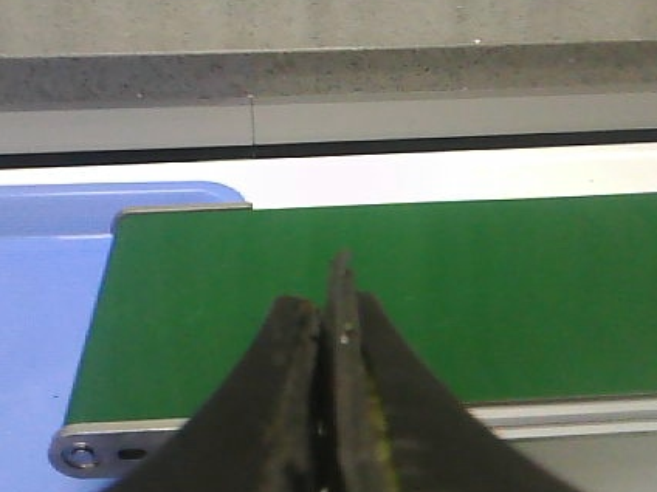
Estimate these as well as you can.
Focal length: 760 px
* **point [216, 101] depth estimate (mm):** 583
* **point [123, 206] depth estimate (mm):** 520
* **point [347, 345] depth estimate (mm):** 99
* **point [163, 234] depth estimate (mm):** 421
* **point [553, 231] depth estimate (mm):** 427
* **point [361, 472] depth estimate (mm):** 77
